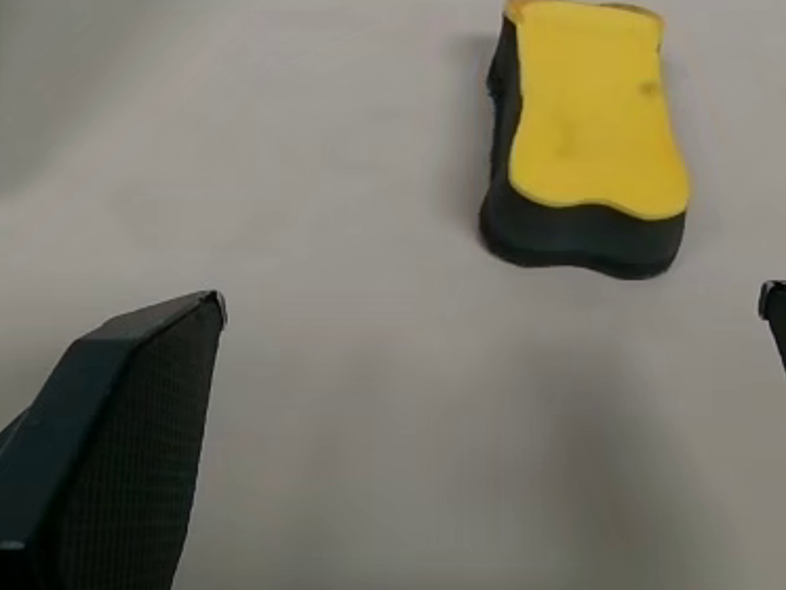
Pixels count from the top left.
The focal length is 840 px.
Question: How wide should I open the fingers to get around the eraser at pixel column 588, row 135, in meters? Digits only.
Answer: 0.038

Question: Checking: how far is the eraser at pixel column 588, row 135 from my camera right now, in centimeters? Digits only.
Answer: 16.8

